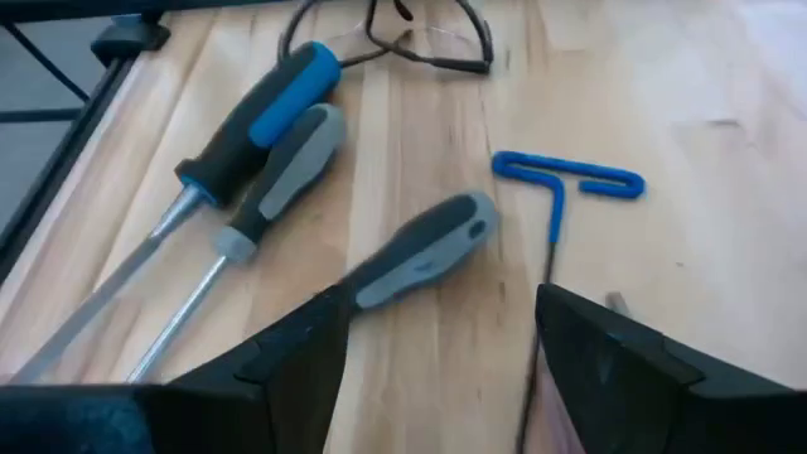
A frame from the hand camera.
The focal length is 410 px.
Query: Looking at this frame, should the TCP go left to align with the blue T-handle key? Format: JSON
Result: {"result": false}
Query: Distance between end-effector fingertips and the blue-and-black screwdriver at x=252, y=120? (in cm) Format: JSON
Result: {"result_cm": 16.1}
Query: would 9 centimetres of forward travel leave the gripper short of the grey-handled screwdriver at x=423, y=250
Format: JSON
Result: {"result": false}
